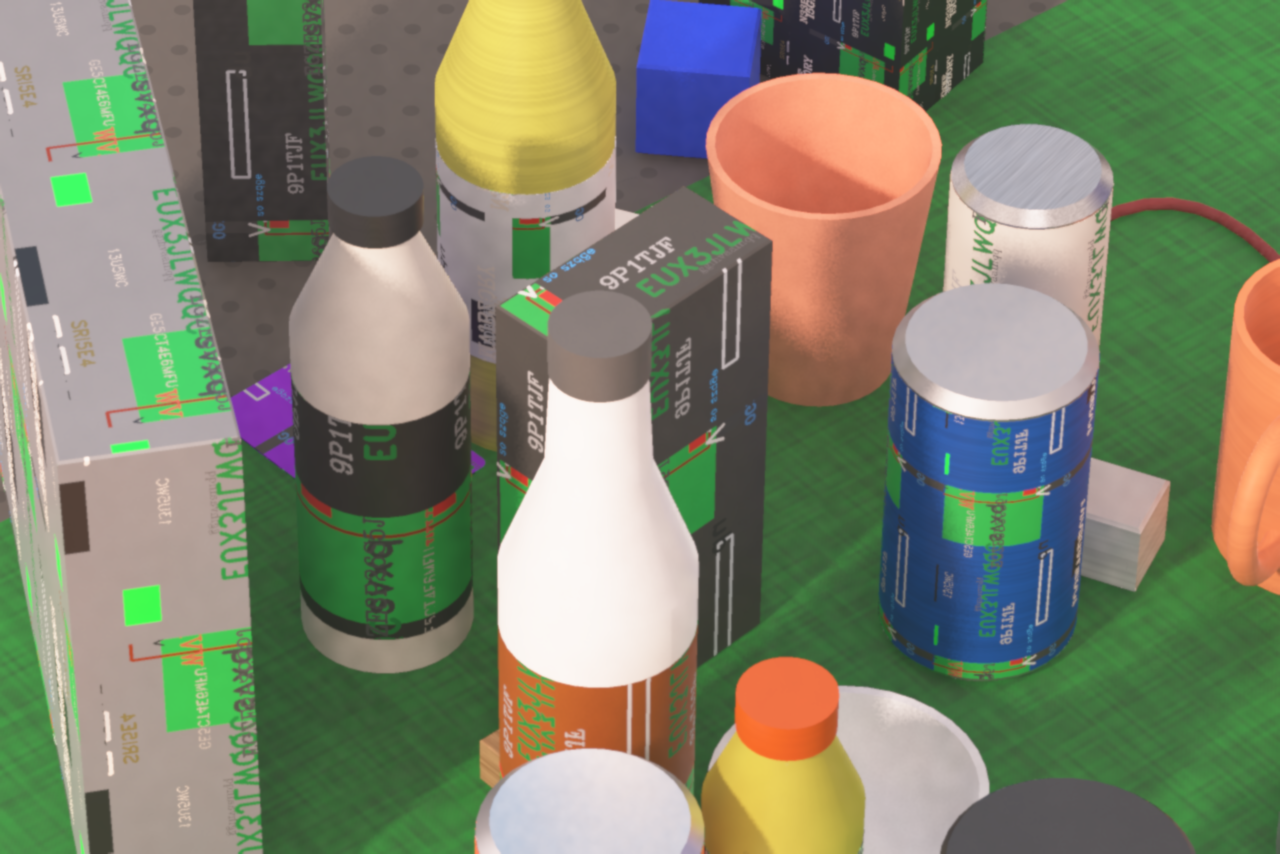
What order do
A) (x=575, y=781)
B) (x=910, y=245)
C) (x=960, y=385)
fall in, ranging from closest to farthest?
(x=575, y=781), (x=960, y=385), (x=910, y=245)

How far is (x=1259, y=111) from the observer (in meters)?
1.988

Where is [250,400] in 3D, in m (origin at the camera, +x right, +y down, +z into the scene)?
(-0.135, -0.009, 1.859)

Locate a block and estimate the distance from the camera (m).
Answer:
(692,72), 1.937 m

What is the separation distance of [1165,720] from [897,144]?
0.768 feet

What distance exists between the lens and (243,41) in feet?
6.083

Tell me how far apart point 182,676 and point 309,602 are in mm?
169

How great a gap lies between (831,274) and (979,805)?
28.9 centimetres

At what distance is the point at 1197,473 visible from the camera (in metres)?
1.836

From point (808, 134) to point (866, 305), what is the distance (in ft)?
0.233

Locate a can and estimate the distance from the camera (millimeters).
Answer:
(986, 480), 1695 millimeters

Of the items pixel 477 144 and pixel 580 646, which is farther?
pixel 477 144

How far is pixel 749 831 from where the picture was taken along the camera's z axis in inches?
61.60

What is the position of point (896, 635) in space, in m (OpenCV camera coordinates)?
(0.084, 0.069, 1.760)

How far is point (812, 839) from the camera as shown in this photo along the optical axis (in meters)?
1.564

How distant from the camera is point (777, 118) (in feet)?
6.078

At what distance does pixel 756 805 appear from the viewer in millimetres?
1561

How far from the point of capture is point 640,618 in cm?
157.6

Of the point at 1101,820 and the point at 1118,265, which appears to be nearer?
the point at 1101,820
